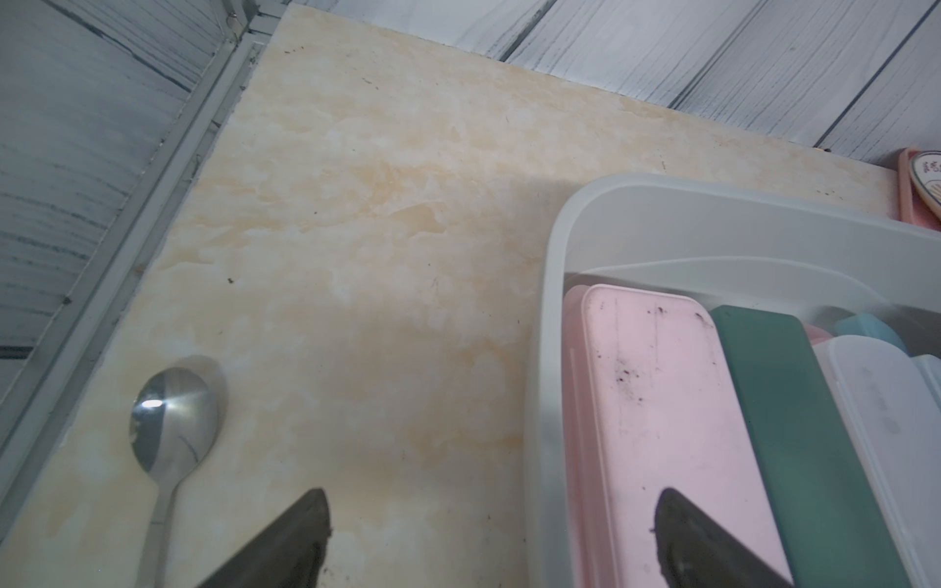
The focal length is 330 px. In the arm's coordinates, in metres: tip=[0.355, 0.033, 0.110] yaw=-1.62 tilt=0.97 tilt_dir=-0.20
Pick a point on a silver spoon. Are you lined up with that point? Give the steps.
Silver spoon: pixel (170, 422)
Going straight down, the gripper lands at: (441, 493)
Gap right in the image ≈ -0.128 m
Gap up in the image ≈ 0.027 m
Image right, in the arm's axes = (cos(yaw), sin(yaw)) = (cos(-1.62), sin(-1.62)) = (-0.049, -0.999)
Image up, in the arm's axes = (-sin(yaw), cos(yaw)) = (0.999, -0.049)
Move = gap right × image right + gap up × image up = -0.128 × (-0.049, -0.999) + 0.027 × (0.999, -0.049) = (0.033, 0.127) m
Goal = tip + move = (0.355, 0.033) + (0.033, 0.127) = (0.388, 0.160) m
Length of the move = √(0.033² + 0.127²) = 0.131 m
Lined up (within 0.02 m)? 0.131 ≥ 0.02, so no
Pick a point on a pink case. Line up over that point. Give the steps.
Pink case: pixel (657, 407)
Going straight down, the gripper lands at: (441, 493)
Gap right in the image ≈ 0.094 m
Gap up in the image ≈ 0.034 m
Image right, in the arm's axes = (cos(yaw), sin(yaw)) = (cos(-1.62), sin(-1.62)) = (-0.049, -0.999)
Image up, in the arm's axes = (-sin(yaw), cos(yaw)) = (0.999, -0.049)
Move = gap right × image right + gap up × image up = 0.094 × (-0.049, -0.999) + 0.034 × (0.999, -0.049) = (0.029, -0.096) m
Goal = tip + move = (0.355, 0.033) + (0.029, -0.096) = (0.384, -0.063) m
Length of the move = √(0.029² + (-0.096)²) = 0.100 m
Lined up before moving (within 0.02 m)? 0.100 ≥ 0.02, so no
